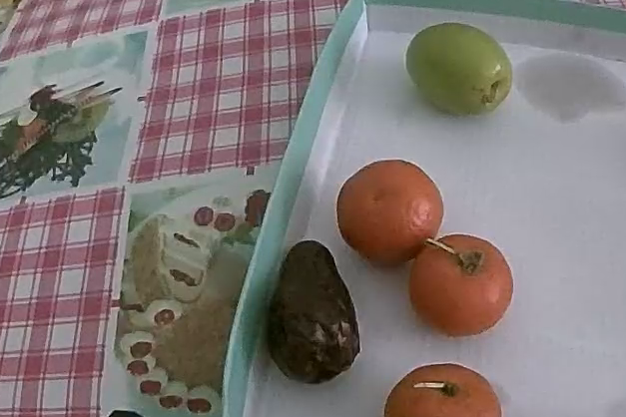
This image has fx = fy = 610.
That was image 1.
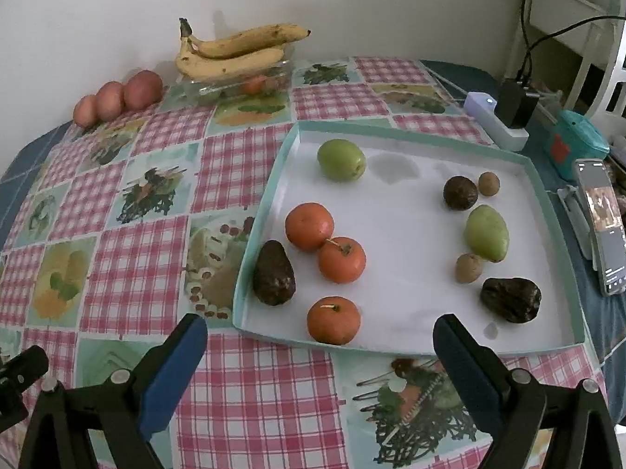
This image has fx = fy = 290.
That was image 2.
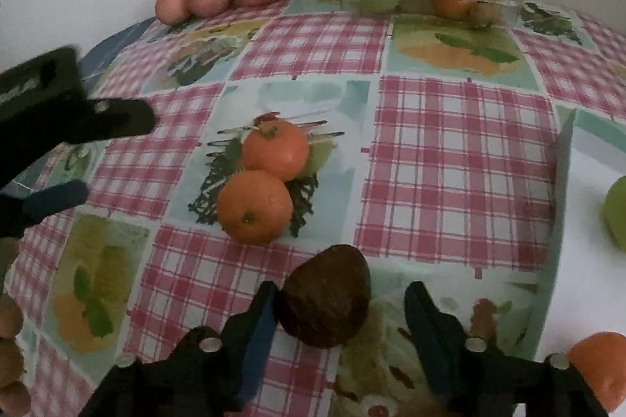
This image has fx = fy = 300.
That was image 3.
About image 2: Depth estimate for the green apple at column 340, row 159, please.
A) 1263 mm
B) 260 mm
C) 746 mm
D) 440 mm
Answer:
B
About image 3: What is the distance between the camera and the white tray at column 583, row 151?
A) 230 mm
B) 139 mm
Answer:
B
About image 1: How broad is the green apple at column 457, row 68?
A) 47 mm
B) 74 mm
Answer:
A
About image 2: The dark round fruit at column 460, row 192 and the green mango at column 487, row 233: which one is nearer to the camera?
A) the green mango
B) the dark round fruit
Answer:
A
